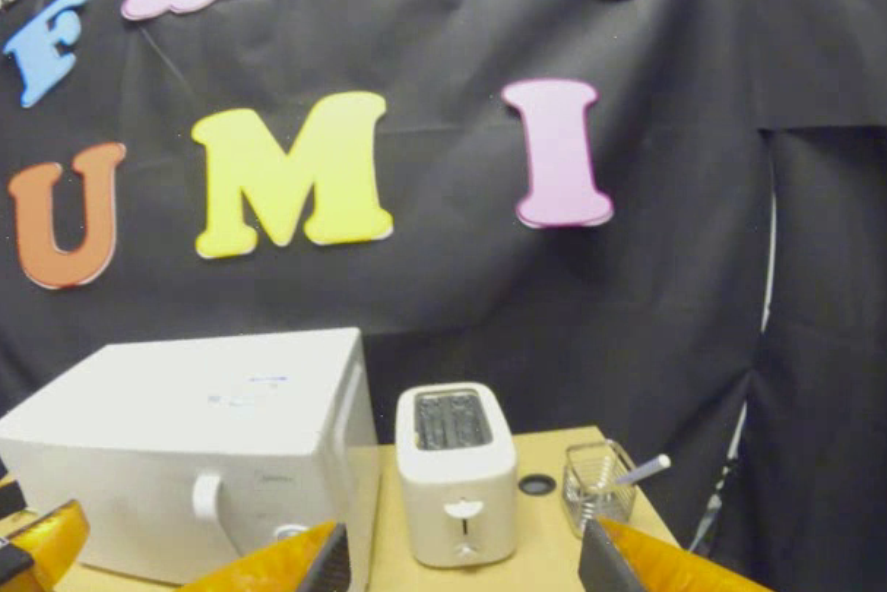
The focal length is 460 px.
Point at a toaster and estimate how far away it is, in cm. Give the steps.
Pixel: (456, 477)
Edge pixels: (399, 476), (518, 476)
Size in pixels = 518 - 399 = 119 px
Actual size: about 12.2 cm
Depth = focal length * actual size / size in pixels = 460 * 12.2 / 119 = 47.2 cm
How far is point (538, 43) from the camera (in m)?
0.664
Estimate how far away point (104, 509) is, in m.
0.369
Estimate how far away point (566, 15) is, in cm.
63.6
